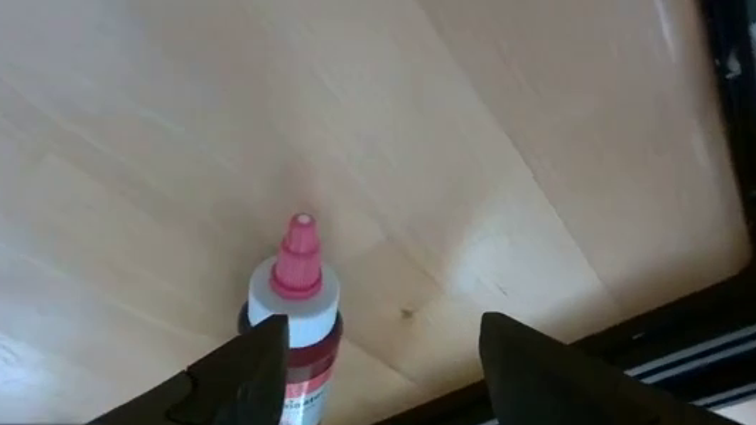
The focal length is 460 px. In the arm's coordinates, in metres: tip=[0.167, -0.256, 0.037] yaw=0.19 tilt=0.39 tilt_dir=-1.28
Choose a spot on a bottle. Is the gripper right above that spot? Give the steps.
Bottle: pixel (294, 286)
Where the gripper would land: (372, 201)
Error right in the picture: about -0.025 m
Error up in the picture: about -0.007 m
Picture right, in the arm's axes = (cos(yaw), sin(yaw)) = (cos(0.19), sin(0.19)) = (0.982, 0.189)
Picture up, in the arm's axes = (-sin(yaw), cos(yaw)) = (-0.189, 0.982)
Move = error right * picture right + error up * picture up = -0.025 * (0.982, 0.189) + (-0.007) * (-0.189, 0.982) = (-0.023, -0.012) m
Goal = tip + move = (0.167, -0.256) + (-0.023, -0.012) = (0.144, -0.268) m
Length of the move = sqrt((-0.023)^2 + (-0.012)^2) = 0.026 m
Lined up (within 0.02 m)? 0.026 >= 0.02, so no
